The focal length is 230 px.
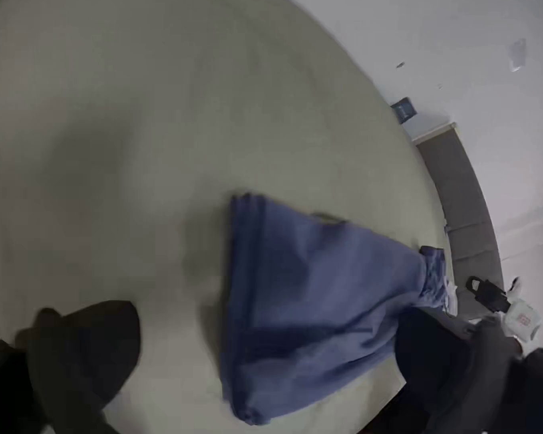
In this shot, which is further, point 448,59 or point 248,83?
point 448,59

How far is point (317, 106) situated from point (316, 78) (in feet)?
0.284

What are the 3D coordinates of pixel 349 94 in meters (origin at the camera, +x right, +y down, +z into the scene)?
(0.182, -0.283, 0.454)

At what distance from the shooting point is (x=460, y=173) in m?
1.004

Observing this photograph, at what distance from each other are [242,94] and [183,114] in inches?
2.80

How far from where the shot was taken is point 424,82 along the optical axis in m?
0.902

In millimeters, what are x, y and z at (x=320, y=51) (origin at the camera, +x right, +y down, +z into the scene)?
(119, -393, 436)

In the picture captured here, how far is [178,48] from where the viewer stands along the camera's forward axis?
148mm

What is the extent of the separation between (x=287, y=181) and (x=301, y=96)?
148 mm

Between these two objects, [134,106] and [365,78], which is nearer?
[134,106]

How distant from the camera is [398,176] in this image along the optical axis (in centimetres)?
52.3

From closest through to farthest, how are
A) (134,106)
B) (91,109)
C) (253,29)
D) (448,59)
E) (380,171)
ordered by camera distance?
(91,109) → (134,106) → (253,29) → (380,171) → (448,59)

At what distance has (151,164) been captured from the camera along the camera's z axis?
0.117 meters

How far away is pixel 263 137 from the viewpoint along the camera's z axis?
0.627 ft

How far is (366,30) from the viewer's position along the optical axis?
70.0cm

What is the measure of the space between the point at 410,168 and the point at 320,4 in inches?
29.80

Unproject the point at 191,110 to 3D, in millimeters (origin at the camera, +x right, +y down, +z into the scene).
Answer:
(-58, -76, 145)

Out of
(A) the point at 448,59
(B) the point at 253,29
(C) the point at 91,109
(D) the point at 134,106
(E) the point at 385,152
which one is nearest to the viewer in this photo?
(C) the point at 91,109

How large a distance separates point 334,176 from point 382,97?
42.90 inches

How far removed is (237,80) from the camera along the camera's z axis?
0.187m

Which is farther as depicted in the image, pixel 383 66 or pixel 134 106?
pixel 383 66

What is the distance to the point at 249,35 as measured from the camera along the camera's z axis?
232mm

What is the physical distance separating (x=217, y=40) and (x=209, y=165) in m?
0.158
